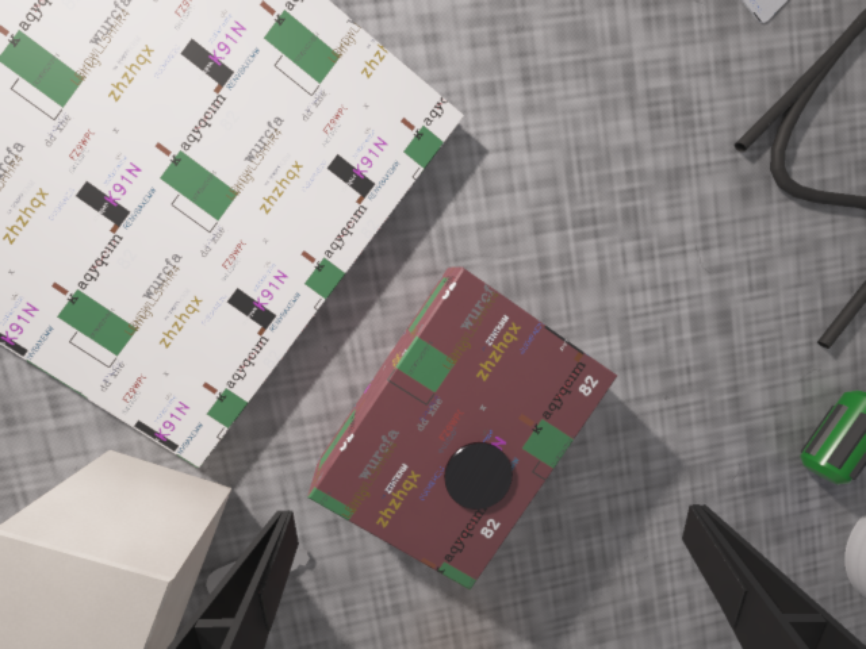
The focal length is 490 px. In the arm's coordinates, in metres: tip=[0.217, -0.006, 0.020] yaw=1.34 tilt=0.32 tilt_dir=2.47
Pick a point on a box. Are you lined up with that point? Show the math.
Box: at (452, 406)
Spot straight below the gripper: (452, 442)
Offset right in the image ≈ 0.000 m
Offset up in the image ≈ 0.013 m
Image right, in the arm's axes = (cos(yaw), sin(yaw)) = (cos(1.34), sin(1.34)) = (0.229, 0.973)
Image up, in the arm's axes = (-sin(yaw), cos(yaw)) = (-0.973, 0.229)
Move = offset right · image right + offset up · image up = 0.000 · (0.229, 0.973) + 0.013 · (-0.973, 0.229) = (-0.013, 0.003) m
New position = tip + move = (0.217, -0.006) + (-0.013, 0.003) = (0.204, -0.003) m
Distance to move = √((-0.013)² + 0.003²) = 0.013 m
Lined up (within 0.02 m)? 0.013 < 0.02, so yes
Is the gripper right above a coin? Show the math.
Coin: at (478, 475)
Spot straight below the gripper: (452, 442)
Offset right in the image ≈ 0.009 m
Offset up in the image ≈ -0.012 m
Image right, in the arm's axes = (cos(yaw), sin(yaw)) = (cos(1.34), sin(1.34)) = (0.229, 0.973)
Image up, in the arm's axes = (-sin(yaw), cos(yaw)) = (-0.973, 0.229)
Move = offset right · image right + offset up · image up = 0.009 · (0.229, 0.973) + (-0.012) · (-0.973, 0.229) = (0.014, 0.006) m
New position = tip + move = (0.217, -0.006) + (0.014, 0.006) = (0.231, 0.000) m
Distance to move = √(0.014² + 0.006²) = 0.015 m
Lined up (within 0.02 m)? 0.015 < 0.02, so yes
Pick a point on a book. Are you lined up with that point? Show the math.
Book: at (191, 192)
Spot straight below the gripper: (452, 442)
Offset right in the image ≈ -0.090 m
Offset up in the image ≈ 0.091 m
Image right, in the arm's axes = (cos(yaw), sin(yaw)) = (cos(1.34), sin(1.34)) = (0.229, 0.973)
Image up, in the arm's axes = (-sin(yaw), cos(yaw)) = (-0.973, 0.229)
Move = offset right · image right + offset up · image up = -0.090 · (0.229, 0.973) + 0.091 · (-0.973, 0.229) = (-0.109, -0.067) m
New position = tip + move = (0.217, -0.006) + (-0.109, -0.067) = (0.108, -0.073) m
Distance to move = √((-0.109)² + (-0.067)²) = 0.128 m
Lined up (within 0.02 m)? 0.128 ≥ 0.02, so no
